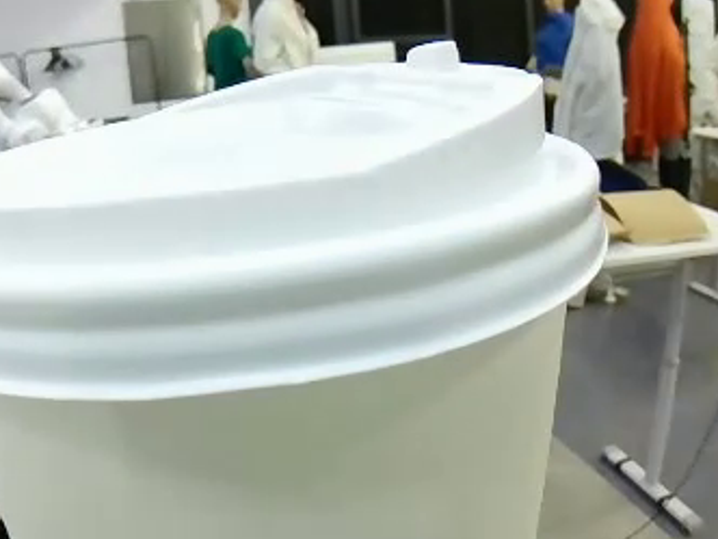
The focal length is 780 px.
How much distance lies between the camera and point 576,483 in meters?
2.28

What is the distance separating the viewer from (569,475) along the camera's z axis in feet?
7.65

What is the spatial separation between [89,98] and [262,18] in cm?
223.0

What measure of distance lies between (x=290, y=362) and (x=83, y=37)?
6129mm

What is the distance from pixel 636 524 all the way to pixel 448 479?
2246 mm

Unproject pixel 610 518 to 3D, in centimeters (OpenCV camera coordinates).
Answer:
(73.5, 68.8, 209.6)

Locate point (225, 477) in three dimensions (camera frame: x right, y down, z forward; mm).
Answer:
(-11, 18, 67)

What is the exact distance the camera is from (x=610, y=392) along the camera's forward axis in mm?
2804

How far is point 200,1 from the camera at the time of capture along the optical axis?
18.554ft

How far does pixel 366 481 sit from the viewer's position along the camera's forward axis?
7.0cm

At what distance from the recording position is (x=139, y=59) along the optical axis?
5654mm

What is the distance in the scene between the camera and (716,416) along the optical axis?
2640 millimetres

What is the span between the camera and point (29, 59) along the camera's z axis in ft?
17.85

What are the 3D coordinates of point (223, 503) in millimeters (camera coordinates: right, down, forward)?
(-12, 21, 68)

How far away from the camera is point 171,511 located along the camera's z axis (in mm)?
68

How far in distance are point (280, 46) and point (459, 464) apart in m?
4.12

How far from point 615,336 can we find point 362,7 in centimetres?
377.9
